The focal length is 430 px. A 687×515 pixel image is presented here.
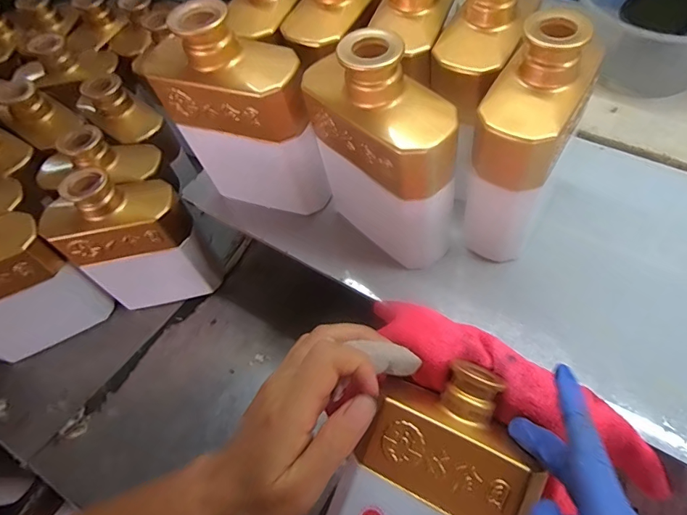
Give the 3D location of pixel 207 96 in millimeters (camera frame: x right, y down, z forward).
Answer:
(-91, -111, 308)

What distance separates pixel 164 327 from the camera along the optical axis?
0.500 meters

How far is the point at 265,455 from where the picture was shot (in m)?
0.229

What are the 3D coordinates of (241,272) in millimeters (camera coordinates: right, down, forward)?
(-117, 17, 530)

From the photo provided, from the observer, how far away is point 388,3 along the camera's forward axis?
1.021 ft

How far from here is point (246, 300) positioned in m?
0.504

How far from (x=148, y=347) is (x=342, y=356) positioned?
1.086 feet

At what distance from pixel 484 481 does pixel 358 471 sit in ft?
0.250

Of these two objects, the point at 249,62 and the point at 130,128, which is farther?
the point at 130,128

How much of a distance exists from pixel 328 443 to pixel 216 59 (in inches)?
9.79

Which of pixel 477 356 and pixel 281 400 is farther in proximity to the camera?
pixel 477 356

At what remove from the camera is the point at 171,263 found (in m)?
0.473

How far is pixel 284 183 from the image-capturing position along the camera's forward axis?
377mm

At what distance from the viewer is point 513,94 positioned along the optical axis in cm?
24.8

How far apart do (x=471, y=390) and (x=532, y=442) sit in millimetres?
44

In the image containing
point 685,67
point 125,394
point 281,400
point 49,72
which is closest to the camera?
point 281,400

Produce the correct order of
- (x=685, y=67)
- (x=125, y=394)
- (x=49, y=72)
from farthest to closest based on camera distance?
(x=49, y=72)
(x=125, y=394)
(x=685, y=67)

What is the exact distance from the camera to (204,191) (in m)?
0.438

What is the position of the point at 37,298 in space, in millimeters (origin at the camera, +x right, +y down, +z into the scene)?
(-289, 39, 457)

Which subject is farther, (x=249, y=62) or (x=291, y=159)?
(x=291, y=159)

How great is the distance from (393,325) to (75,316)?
36.9cm

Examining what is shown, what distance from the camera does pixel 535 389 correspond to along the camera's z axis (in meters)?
0.259

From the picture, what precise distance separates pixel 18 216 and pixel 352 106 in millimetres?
346
